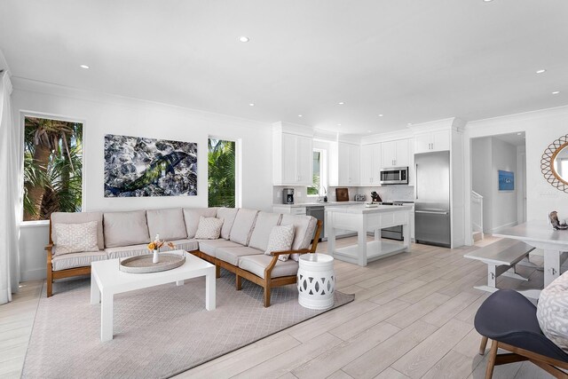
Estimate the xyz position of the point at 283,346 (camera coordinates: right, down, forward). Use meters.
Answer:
(0.00, 1.26, 2.32)

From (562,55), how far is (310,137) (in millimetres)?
4386

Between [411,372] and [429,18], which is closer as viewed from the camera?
[411,372]

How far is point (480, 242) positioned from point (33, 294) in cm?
817

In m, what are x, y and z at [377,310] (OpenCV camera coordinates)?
(0.97, 1.25, 2.99)

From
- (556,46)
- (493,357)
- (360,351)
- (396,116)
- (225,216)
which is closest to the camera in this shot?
(493,357)

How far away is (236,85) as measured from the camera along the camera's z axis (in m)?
3.96

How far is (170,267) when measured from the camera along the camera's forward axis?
2.91m

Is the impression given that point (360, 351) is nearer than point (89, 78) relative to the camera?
Yes

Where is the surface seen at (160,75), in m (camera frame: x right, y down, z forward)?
(-1.56, -1.43, 3.64)

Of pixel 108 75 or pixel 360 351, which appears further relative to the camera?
pixel 108 75

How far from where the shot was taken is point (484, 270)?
14.3ft

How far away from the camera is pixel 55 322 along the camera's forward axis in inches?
106

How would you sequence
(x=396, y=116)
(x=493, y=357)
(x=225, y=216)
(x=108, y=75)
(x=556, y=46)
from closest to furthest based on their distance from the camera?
(x=493, y=357), (x=556, y=46), (x=108, y=75), (x=225, y=216), (x=396, y=116)

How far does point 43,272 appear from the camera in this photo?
4.00 m

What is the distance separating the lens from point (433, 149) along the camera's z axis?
6.25 metres

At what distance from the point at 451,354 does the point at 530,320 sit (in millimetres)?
654

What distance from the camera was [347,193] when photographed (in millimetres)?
8008

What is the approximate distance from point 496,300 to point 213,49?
3286 millimetres

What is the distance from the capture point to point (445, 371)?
2.01m

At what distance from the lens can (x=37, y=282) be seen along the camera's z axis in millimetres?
3822

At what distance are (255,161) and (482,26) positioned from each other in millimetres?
4378

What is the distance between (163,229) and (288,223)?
2.10 m
